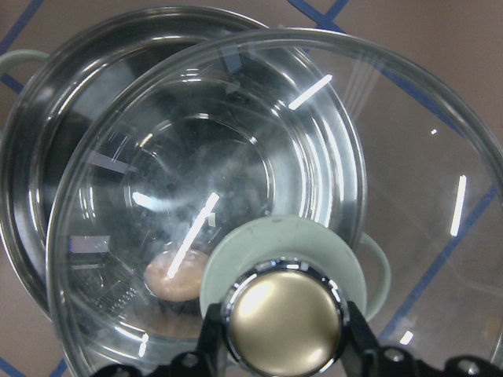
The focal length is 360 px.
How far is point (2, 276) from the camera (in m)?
0.365
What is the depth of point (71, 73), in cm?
24.1
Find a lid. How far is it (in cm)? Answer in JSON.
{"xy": [236, 133], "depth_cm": 25.7}
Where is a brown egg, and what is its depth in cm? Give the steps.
Pixel: (175, 284)
Endpoints: (167, 300), (178, 254)
Apparent size = sqrt((178 - 167)^2 + (300 - 254)^2) = 47 px
Physical size ≈ 3.2 cm
Distance = focal length * physical size / apparent size = 360 * 3.2 / 47 = 24.5 cm
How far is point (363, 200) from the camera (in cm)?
25.4
